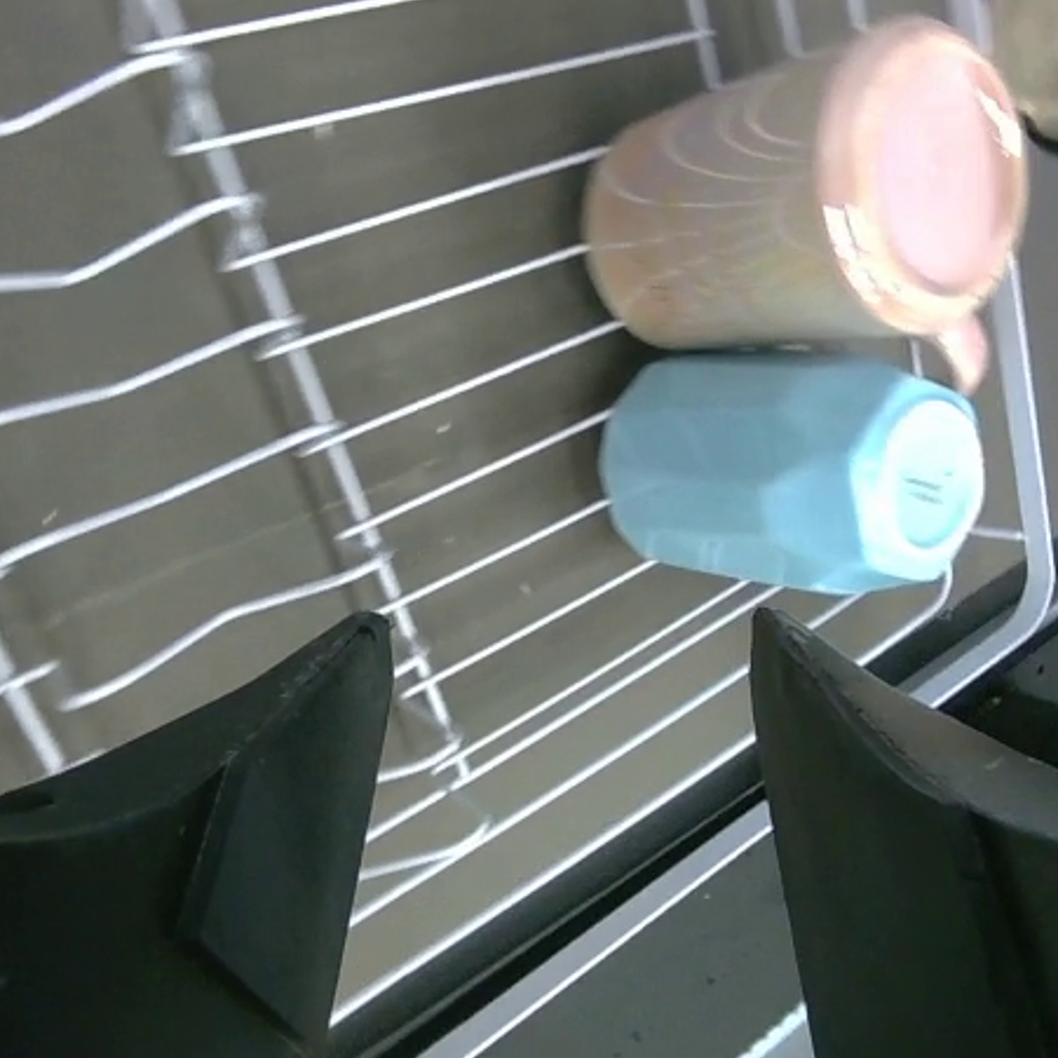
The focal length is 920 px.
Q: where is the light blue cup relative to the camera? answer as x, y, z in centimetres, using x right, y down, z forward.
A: (7.1, -1.2, 25.9)
